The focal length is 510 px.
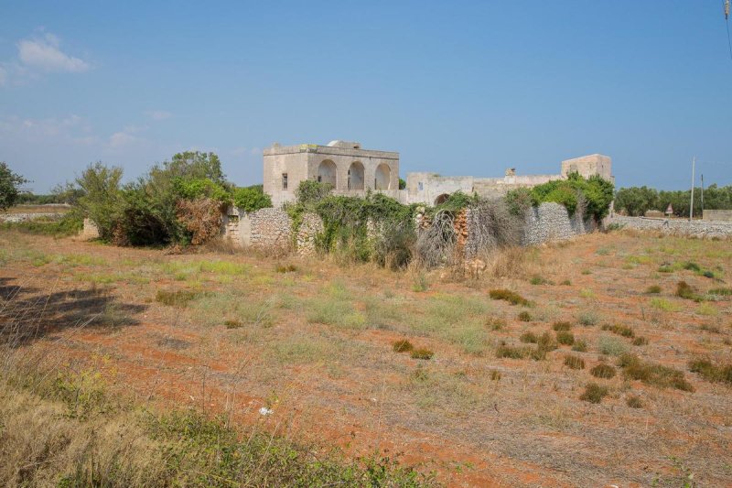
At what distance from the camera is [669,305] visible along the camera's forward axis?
11383 mm

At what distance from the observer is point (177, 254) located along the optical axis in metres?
19.9

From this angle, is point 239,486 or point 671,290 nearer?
point 239,486

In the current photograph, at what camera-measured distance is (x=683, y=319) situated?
10336 mm

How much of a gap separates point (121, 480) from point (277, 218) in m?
17.4

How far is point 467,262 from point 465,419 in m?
10.5

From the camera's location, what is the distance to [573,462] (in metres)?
4.55

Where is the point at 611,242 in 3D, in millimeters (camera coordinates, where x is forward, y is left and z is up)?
(24500, -11836, 88)

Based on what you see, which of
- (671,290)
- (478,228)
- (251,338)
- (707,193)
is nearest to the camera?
(251,338)

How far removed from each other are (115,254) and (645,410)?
1857 cm

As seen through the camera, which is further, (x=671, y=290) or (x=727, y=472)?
(x=671, y=290)

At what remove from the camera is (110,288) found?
461 inches

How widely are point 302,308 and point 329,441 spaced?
5929 millimetres

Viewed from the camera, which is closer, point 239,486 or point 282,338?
point 239,486

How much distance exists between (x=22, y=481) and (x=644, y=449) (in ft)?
16.8

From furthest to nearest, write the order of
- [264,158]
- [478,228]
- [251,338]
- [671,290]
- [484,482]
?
[264,158]
[478,228]
[671,290]
[251,338]
[484,482]

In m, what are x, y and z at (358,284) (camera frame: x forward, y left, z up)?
(13.65, 0.21, -1.08)

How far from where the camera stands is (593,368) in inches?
282

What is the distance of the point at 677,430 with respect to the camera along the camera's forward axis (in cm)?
529

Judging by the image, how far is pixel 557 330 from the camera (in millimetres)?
9328

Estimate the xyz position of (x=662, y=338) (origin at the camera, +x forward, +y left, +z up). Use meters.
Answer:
(8.99, -5.25, -1.67)

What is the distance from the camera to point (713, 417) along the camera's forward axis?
568 centimetres

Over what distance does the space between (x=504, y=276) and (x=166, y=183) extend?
14462 millimetres
